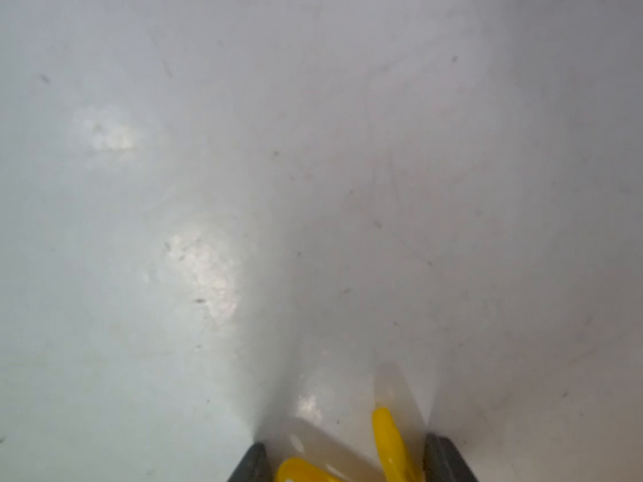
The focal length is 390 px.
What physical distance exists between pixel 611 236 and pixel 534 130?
0.03 metres

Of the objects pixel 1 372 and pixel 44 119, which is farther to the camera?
pixel 1 372

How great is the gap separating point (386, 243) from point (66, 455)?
0.301 ft

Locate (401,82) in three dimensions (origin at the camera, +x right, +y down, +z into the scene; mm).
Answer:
(14, -25, 63)

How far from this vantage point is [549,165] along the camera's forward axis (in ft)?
0.22

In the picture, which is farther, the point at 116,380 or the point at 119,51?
the point at 116,380

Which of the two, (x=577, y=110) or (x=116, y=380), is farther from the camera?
(x=116, y=380)

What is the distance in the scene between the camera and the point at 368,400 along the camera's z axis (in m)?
0.09

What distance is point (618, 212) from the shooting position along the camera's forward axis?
71 millimetres

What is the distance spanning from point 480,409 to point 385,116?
66 millimetres

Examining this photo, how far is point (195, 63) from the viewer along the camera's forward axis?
63 mm

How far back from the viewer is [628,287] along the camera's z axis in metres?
0.08

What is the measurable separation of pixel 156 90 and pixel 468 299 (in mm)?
69

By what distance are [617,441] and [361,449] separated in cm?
6.2

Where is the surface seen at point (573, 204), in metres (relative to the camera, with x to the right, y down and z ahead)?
(0.047, -0.006, 0.070)

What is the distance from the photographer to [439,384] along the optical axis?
8.7cm

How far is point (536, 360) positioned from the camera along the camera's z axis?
8.4 centimetres

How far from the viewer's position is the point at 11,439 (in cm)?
9.5

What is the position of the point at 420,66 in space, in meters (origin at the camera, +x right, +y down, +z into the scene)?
(0.017, -0.027, 0.062)

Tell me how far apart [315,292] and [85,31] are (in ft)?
0.19

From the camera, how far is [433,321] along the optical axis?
8.1 centimetres
